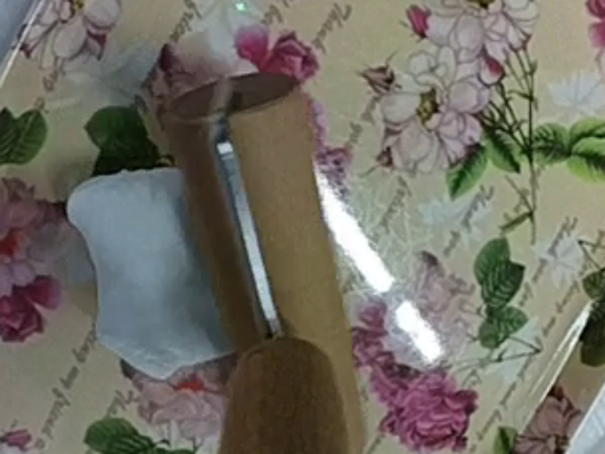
Operator: depth from camera for point x=592, y=307
(Unit: m)
Robot: Roughly 0.222 m
Operator: depth from camera for point x=46, y=150
(Unit: m)
Robot: Roughly 0.170 m
Operator: depth from camera for point x=176, y=188
(Unit: m)
Robot: Roughly 0.152 m
Operator: depth from camera for point x=154, y=116
(Unit: m)
Robot: Roughly 0.175 m
Operator: depth from camera for point x=255, y=293
(Unit: m)
Robot: Roughly 0.145 m
Operator: depth from camera for point x=271, y=401
(Unit: m)
Robot: Roughly 0.124 m
